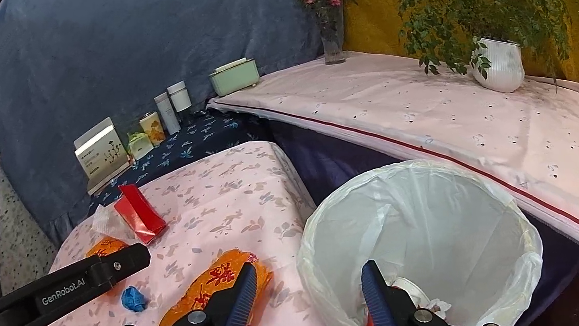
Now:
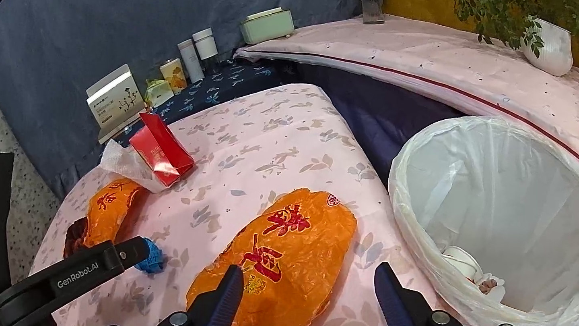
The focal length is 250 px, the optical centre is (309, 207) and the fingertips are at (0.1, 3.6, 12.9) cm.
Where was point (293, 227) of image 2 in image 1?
[223, 279]
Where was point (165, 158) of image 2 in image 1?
[142, 223]
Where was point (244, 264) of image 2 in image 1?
[195, 305]
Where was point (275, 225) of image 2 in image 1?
[213, 277]
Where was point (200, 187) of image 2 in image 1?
[171, 245]
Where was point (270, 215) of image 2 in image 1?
[212, 270]
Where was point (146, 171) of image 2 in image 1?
[129, 231]
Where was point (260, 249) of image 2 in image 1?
[204, 294]
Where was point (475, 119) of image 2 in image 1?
[396, 167]
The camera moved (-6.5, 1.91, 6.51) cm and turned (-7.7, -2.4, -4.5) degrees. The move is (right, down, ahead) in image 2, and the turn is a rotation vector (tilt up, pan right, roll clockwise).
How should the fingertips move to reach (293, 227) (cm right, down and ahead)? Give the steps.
Same point in image 1: (223, 279)
Lens distortion: too large to triangulate
Depth by eye ≈ 16.6 cm
Right of the camera = (x - centre x) · depth / focal length = (293 - 309) · 16.6 / 250 = -1.1 cm
Down from the camera = (y - centre y) · depth / focal length = (227 - 207) · 16.6 / 250 = 1.3 cm
From the fingertips = (right, down, depth) - fingertips = (-1.1, 1.3, 16.6) - (0.1, 3.6, 12.9) = (-1.2, -2.3, 3.7) cm
Is that point where the fingertips would close? no
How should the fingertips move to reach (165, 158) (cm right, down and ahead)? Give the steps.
Same point in image 1: (142, 223)
Lens distortion: too large to triangulate
Depth by eye ≈ 26.8 cm
Right of the camera ≈ -17.7 cm
Down from the camera ≈ -6.0 cm
From the fingertips = (right, down, depth) - fingertips = (-17.7, -6.0, 26.8) - (0.1, 3.6, 12.9) = (-17.8, -9.6, 13.9) cm
Is that point where the fingertips would close? no
